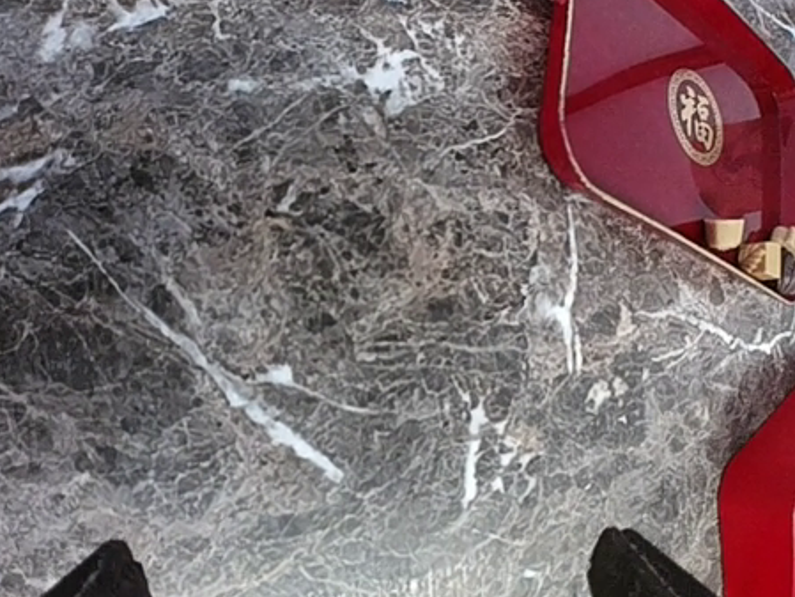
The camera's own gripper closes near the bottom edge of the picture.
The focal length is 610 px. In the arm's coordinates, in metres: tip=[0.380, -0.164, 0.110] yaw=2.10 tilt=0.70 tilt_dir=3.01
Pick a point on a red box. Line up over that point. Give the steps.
Red box: pixel (772, 472)
Spot straight below the gripper: (228, 463)
Error right in the picture ≈ 0.282 m
Error up in the picture ≈ -0.050 m
Picture right, in the arm's axes = (cos(yaw), sin(yaw)) = (cos(2.10), sin(2.10)) = (-0.505, 0.863)
Picture up, in the arm's axes = (-sin(yaw), cos(yaw)) = (-0.863, -0.505)
Move = error right × picture right + error up × picture up = 0.282 × (-0.505, 0.863) + (-0.050) × (-0.863, -0.505) = (-0.099, 0.269) m
Goal = tip + move = (0.380, -0.164) + (-0.099, 0.269) = (0.281, 0.105) m
Length of the move = √((-0.099)² + 0.269²) = 0.287 m
Already lined up (within 0.02 m)? 0.287 ≥ 0.02, so no
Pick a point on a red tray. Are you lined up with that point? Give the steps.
Red tray: pixel (675, 117)
Spot straight below the gripper: (228, 463)
Error right in the picture ≈ 0.230 m
Error up in the picture ≈ 0.144 m
Picture right, in the arm's axes = (cos(yaw), sin(yaw)) = (cos(2.10), sin(2.10)) = (-0.505, 0.863)
Picture up, in the arm's axes = (-sin(yaw), cos(yaw)) = (-0.863, -0.505)
Move = error right × picture right + error up × picture up = 0.230 × (-0.505, 0.863) + 0.144 × (-0.863, -0.505) = (-0.240, 0.126) m
Goal = tip + move = (0.380, -0.164) + (-0.240, 0.126) = (0.140, -0.038) m
Length of the move = √((-0.240)² + 0.126²) = 0.271 m
Lined up (within 0.02 m)? 0.271 ≥ 0.02, so no
